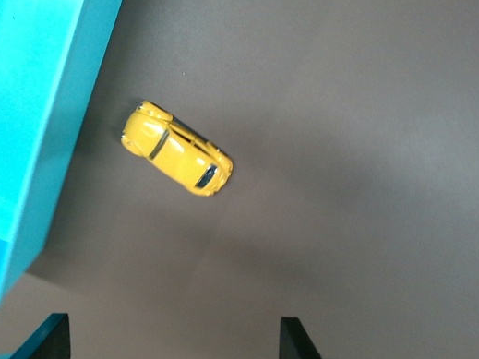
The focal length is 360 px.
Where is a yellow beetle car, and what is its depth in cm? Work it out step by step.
Position in the image: (154, 137)
Endpoints: (128, 118), (224, 182)
Size in pixels = √((224 - 128)² + (182 - 118)²) = 115 px
True size ≈ 10.4 cm
Depth = focal length × true size / size in pixels = 360 × 10.4 / 115 = 32.6 cm
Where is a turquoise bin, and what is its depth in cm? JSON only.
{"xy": [3, 52], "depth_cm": 32.0}
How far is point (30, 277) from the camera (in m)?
0.40
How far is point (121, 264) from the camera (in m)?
0.38
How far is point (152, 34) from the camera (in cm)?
30.9
